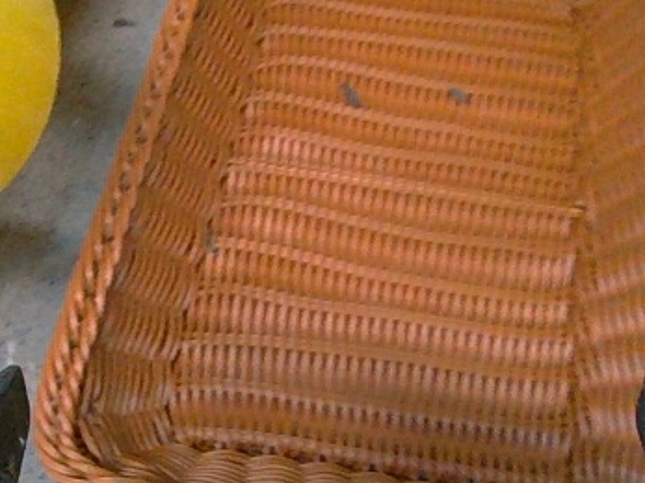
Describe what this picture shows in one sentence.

An empty-looking orange-brown woven basket with two small grey marks or scraps in it sits on a grey surface, with part of a rounded yellow object at the top left and dark tips at the left and right edges.

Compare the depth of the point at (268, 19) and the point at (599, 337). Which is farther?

The point at (268, 19), by depth.

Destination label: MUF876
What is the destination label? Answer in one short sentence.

The destination label is MUF876.

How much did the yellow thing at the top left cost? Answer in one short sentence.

I can't tell its price from the photo.

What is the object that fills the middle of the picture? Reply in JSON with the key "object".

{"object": "wicker basket"}

